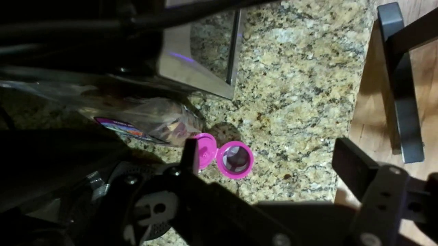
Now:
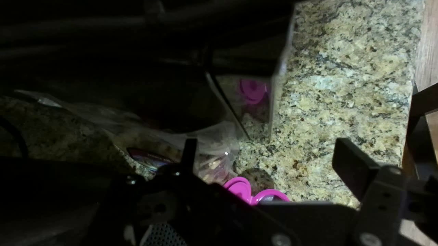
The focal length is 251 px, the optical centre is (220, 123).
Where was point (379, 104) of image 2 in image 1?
[336, 54]
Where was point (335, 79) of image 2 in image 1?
[296, 30]
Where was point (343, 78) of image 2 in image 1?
[304, 29]
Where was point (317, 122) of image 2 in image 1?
[279, 75]
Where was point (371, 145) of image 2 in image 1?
[327, 94]
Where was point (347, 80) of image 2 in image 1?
[307, 31]
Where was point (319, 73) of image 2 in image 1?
[281, 25]
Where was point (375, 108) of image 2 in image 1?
[332, 58]
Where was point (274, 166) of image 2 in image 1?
[240, 119]
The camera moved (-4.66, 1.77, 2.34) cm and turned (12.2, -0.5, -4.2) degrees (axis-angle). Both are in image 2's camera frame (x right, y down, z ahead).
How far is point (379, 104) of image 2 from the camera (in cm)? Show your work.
Match in image 1: (336, 54)
Lens distortion: small
With the camera's turn undone = (336, 54) rotated by (-12.2, 0.5, 4.2) degrees = (338, 117)
Shift in x = 338 − 379 = -41 px
Pixels from centre = 338 − 220 = 118 px
Depth = (focal length × move right − pixels from centre × move ahead) / shift = (251 × (-4.66) − 118 × 2.34) / (-41) = (-1169.66 − 276.12) / (-41) = -1445.78 / (-41) = 35.3 cm
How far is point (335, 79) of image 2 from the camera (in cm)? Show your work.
Match in image 1: (296, 30)
Lens distortion: small
With the camera's turn undone = (296, 30) rotated by (-12.2, 0.5, 4.2) degrees = (299, 92)
Shift in x = 299 − 335 = -36 px
Pixels from centre = 299 − 220 = 79 px
Depth = (focal length × move right − pixels from centre × move ahead) / shift = (251 × (-4.66) − 79 × 2.34) / (-36) = (-1169.66 − 184.86) / (-36) = -1354.52 / (-36) = 37.6 cm
